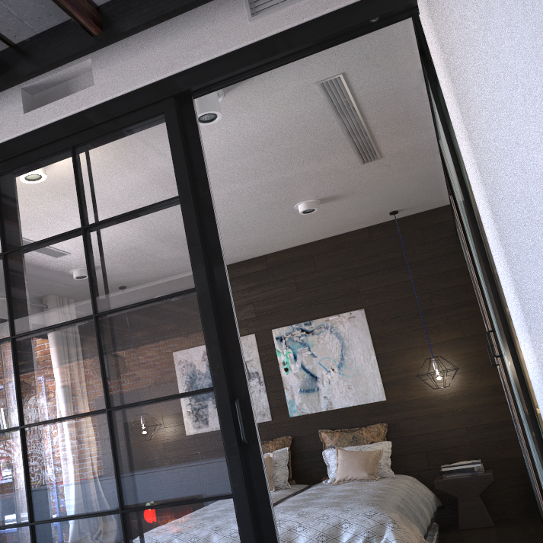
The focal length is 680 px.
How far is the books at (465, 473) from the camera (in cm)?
560.7
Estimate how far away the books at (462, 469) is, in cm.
561.6
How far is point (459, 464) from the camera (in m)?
5.62
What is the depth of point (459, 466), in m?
5.61
